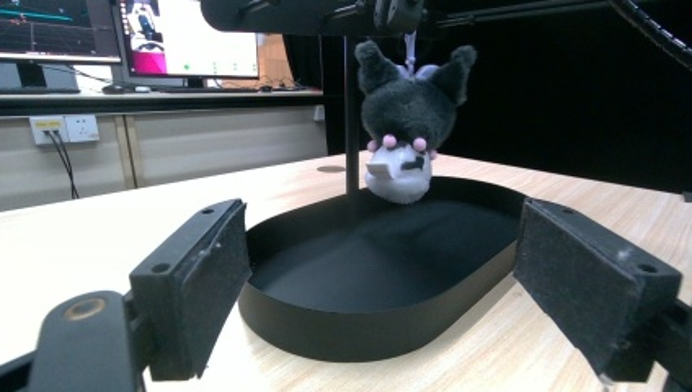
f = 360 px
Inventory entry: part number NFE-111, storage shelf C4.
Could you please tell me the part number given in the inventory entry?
NFE-111

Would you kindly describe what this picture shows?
A dark and white plush toy hangs above a black oval tray on a light wooden table, with black gripper jaws on either side and computer monitors in the background.

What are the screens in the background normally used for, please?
Displaying images from a computer.

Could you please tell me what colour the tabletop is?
The tabletop is a light wood colour.

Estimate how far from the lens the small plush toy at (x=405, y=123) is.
Approx. 0.291 m.

